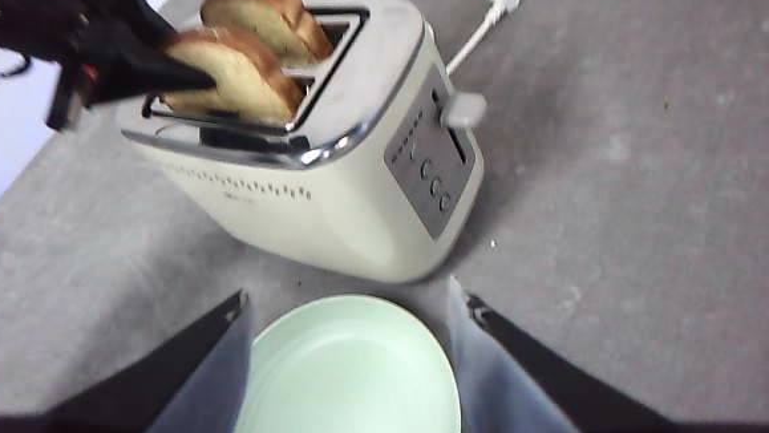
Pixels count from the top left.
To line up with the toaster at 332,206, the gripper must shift left.
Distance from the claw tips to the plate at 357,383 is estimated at 35 cm.
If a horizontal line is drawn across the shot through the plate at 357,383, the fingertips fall above it.
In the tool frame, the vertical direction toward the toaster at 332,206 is down.
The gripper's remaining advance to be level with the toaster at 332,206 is 26 cm.
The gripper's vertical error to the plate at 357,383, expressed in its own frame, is 23 cm down.
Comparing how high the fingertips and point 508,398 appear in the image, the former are higher.
